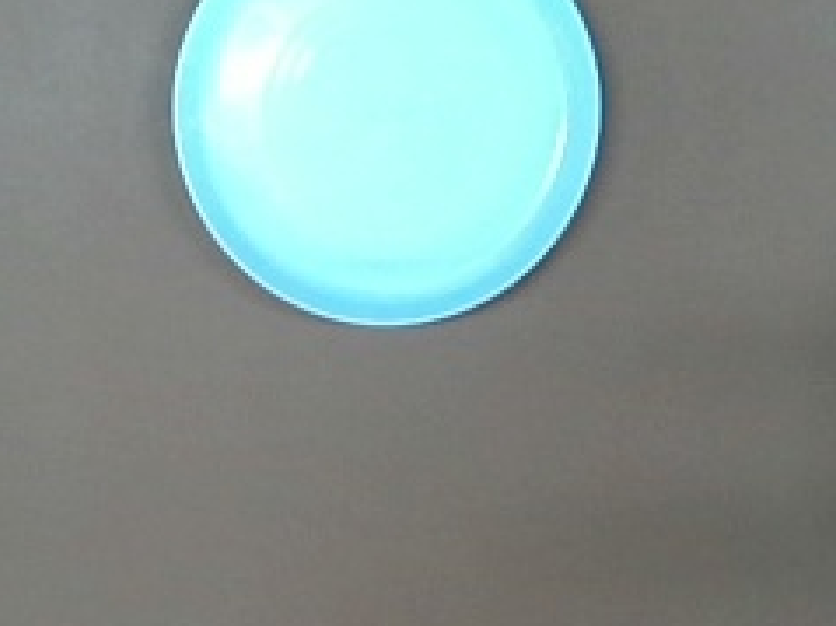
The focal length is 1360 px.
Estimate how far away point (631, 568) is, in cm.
63.8
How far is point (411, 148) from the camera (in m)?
0.602
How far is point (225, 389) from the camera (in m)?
0.630
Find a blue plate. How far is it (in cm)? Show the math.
Pixel: (383, 106)
Edge pixels: (176, 108), (599, 108)
Span in the image = 599 - 176 = 423 px
True span ≈ 18.5 cm
Distance from the camera = focal length * true span / span in the image = 1360 * 18.5 / 423 = 59.5 cm
